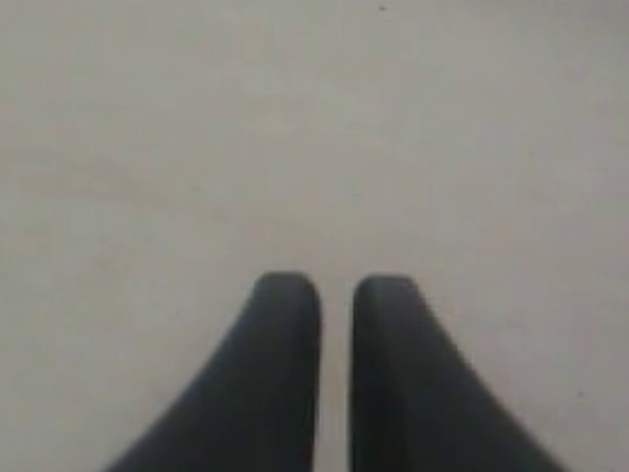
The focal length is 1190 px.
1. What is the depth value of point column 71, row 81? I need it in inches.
It's 18.1 in away.
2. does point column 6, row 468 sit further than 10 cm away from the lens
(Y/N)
Y
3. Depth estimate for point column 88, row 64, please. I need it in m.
0.471 m, roughly.
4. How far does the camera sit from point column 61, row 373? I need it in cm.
It's roughly 34.9 cm from the lens.
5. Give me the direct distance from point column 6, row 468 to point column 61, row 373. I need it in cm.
Just about 3.4 cm.
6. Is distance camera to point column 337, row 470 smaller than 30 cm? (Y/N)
Y
